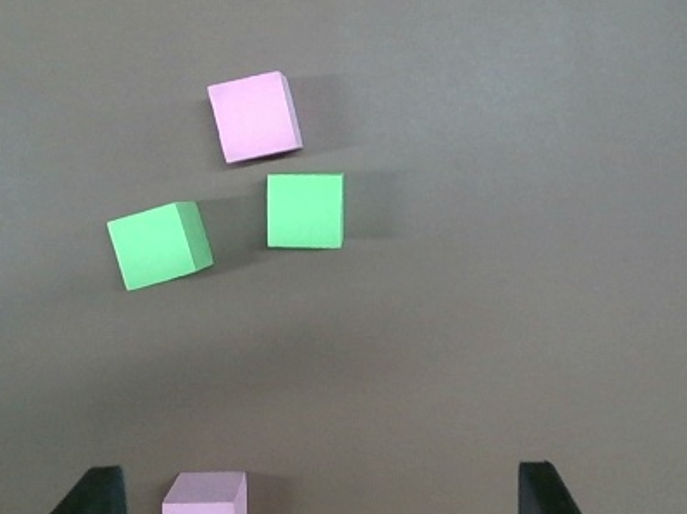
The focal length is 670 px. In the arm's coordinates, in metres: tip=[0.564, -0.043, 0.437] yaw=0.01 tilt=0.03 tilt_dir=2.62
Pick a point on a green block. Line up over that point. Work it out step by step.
Green block: pixel (159, 244)
Going straight down, the gripper lands at: (366, 248)
Offset right in the picture ≈ -0.166 m
Offset up in the picture ≈ 0.013 m
Picture right, in the arm's axes = (cos(yaw), sin(yaw)) = (cos(0.01), sin(0.01)) = (1.000, 0.010)
Picture up, in the arm's axes = (-sin(yaw), cos(yaw)) = (-0.010, 1.000)
Move = offset right × picture right + offset up × picture up = -0.166 × (1.000, 0.010) + 0.013 × (-0.010, 1.000) = (-0.166, 0.011) m
Goal = tip + move = (0.564, -0.043) + (-0.166, 0.011) = (0.398, -0.032) m
Length of the move = √((-0.166)² + 0.011²) = 0.166 m
Lined up to begin with (within 0.02 m)? 0.166 ≥ 0.02, so no
